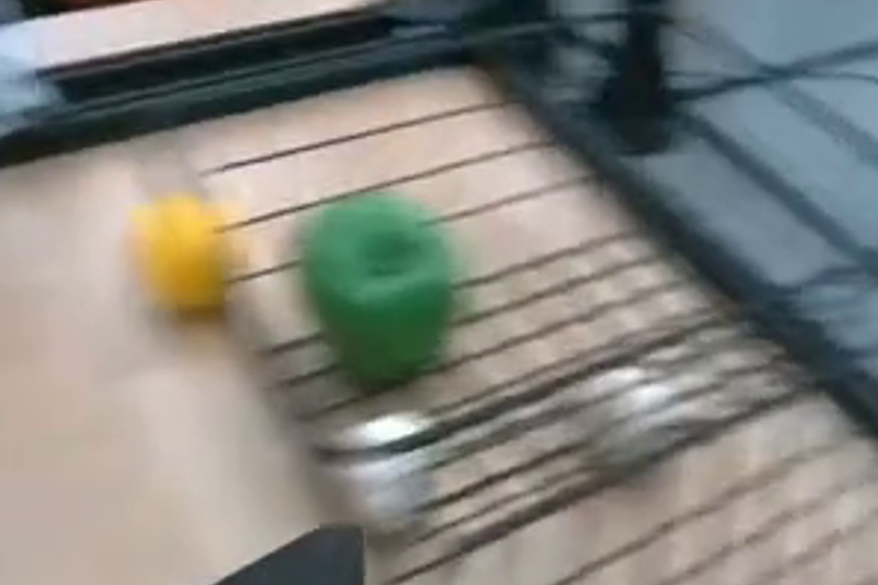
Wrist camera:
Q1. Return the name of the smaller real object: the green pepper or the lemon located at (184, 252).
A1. the lemon

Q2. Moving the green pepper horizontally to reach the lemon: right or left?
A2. left

